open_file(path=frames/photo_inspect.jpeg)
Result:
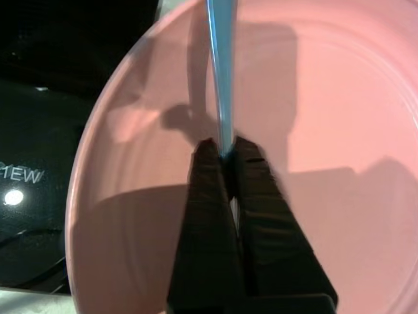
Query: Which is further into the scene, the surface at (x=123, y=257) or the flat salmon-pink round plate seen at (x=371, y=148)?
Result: flat salmon-pink round plate seen at (x=371, y=148)
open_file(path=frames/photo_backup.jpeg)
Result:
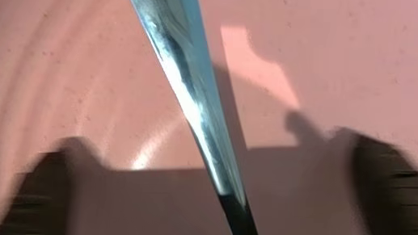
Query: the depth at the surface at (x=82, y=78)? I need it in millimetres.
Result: 127
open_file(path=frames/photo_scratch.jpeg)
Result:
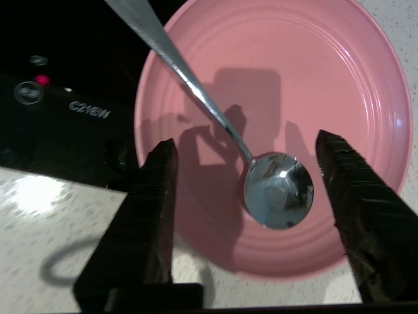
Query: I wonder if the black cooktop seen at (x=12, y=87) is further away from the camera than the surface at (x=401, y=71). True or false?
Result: False
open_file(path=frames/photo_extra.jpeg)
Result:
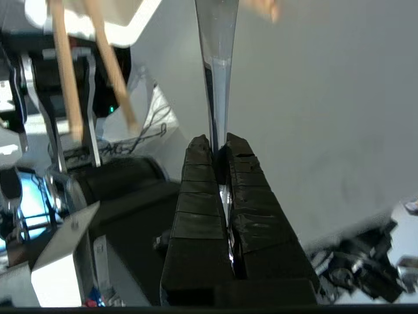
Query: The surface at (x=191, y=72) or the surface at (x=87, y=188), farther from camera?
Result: surface at (x=87, y=188)
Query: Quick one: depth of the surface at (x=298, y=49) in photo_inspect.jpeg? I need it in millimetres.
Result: 140
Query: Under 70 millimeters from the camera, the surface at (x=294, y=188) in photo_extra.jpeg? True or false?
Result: False
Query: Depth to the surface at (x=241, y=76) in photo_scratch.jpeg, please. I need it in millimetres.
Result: 197
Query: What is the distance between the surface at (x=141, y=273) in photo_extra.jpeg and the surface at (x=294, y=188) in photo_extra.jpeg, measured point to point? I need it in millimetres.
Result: 259
